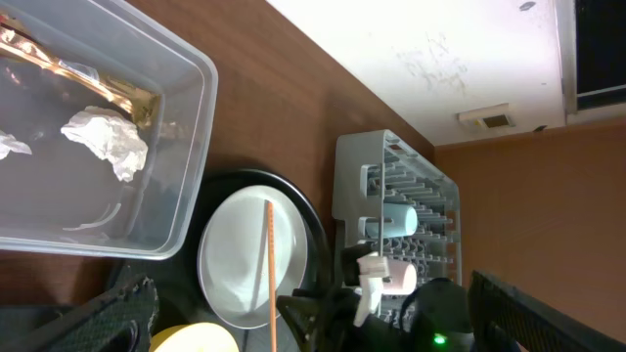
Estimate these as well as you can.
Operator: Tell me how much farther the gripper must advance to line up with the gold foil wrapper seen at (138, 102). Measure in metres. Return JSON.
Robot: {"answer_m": 0.245}
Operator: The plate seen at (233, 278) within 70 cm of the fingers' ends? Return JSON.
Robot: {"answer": true}
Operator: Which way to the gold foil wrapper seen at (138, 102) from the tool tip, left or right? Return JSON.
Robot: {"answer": "left"}
